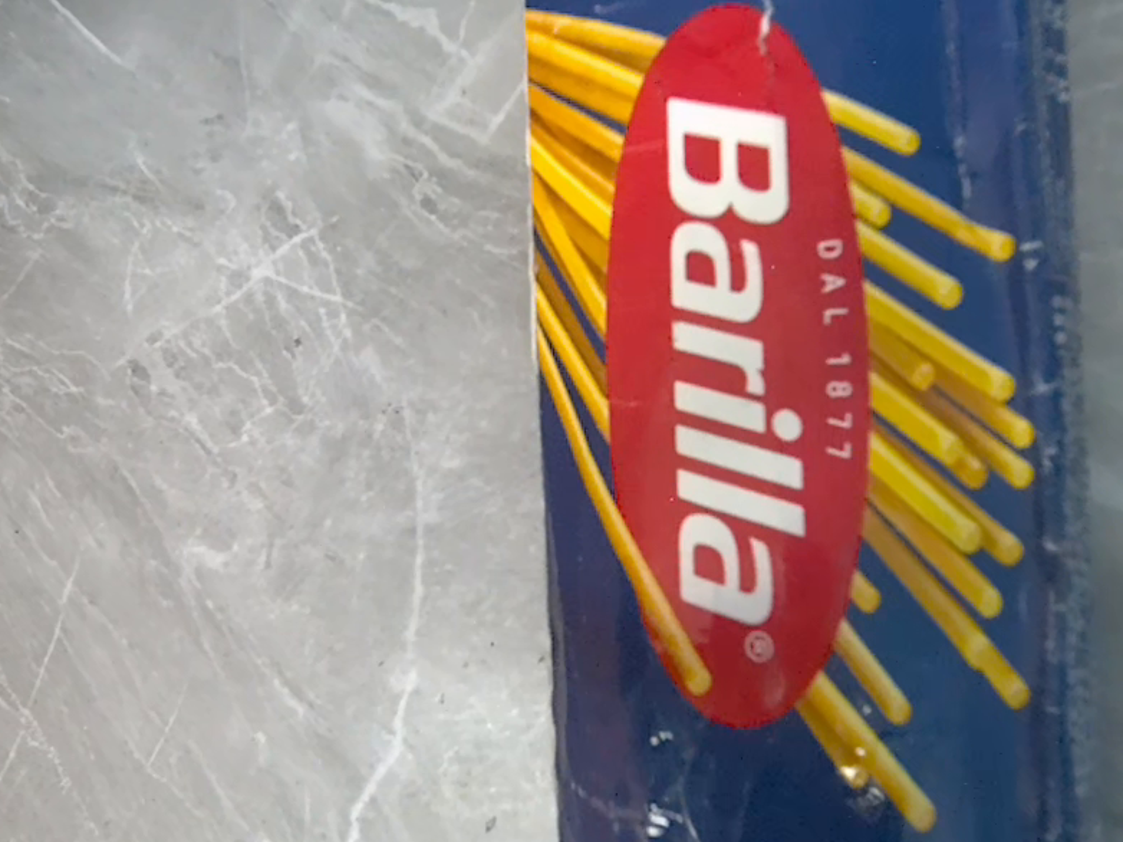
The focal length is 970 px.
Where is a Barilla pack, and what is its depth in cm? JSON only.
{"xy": [806, 349], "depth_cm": 11.7}
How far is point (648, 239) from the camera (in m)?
0.12
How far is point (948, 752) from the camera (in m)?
0.11
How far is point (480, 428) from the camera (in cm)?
18.3
